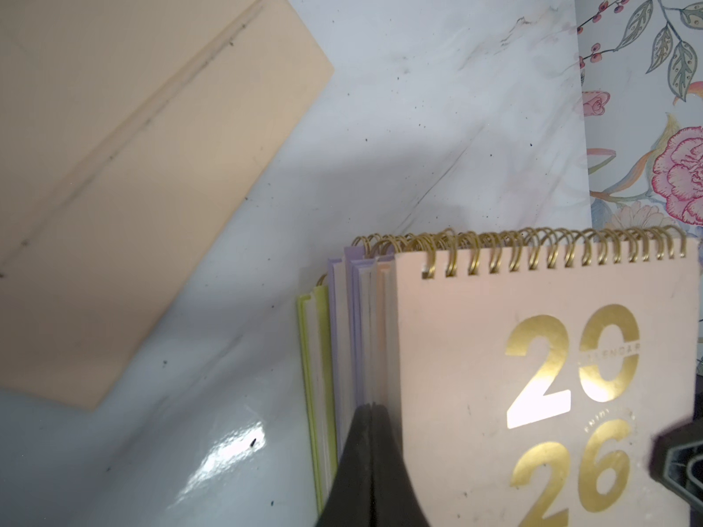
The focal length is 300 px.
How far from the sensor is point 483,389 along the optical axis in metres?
0.094

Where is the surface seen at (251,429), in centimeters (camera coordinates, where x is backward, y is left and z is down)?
(-11.6, 3.7, 5.8)

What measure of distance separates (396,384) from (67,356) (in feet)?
0.291

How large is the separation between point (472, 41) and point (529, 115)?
0.426 ft

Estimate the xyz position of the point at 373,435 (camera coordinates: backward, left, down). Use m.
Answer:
(-0.079, -0.006, 0.043)

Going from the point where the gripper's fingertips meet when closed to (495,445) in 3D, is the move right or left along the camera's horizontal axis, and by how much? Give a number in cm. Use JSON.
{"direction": "right", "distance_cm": 4.2}

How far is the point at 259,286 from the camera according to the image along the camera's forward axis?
0.390 feet

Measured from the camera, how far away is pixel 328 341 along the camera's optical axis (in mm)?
122

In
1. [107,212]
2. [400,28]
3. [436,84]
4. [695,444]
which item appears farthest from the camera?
[436,84]

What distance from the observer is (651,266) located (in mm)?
109

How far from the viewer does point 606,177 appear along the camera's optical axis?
1.778 feet

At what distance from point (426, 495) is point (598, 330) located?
0.084 metres

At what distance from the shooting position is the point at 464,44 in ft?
0.751

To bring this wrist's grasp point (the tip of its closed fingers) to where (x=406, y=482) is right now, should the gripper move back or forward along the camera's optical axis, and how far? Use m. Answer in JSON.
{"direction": "back", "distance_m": 0.031}

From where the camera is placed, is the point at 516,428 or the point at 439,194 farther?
the point at 439,194

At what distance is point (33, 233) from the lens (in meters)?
0.080

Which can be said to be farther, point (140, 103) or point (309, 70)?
point (309, 70)

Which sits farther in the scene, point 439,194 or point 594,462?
point 439,194

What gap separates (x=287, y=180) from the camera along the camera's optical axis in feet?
0.419

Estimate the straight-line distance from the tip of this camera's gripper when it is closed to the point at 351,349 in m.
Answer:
0.024

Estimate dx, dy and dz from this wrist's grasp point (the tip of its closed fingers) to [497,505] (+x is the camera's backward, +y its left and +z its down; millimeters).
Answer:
(-4, -43, 30)

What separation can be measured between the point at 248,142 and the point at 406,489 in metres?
0.114

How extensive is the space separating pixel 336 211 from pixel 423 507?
0.367ft

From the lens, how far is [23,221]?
3.12 inches

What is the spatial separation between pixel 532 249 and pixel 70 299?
0.449 feet

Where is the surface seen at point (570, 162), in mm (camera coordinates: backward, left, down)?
(-432, -341, -147)

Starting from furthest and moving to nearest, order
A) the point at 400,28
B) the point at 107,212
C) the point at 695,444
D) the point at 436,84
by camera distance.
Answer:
the point at 436,84 > the point at 400,28 > the point at 695,444 > the point at 107,212
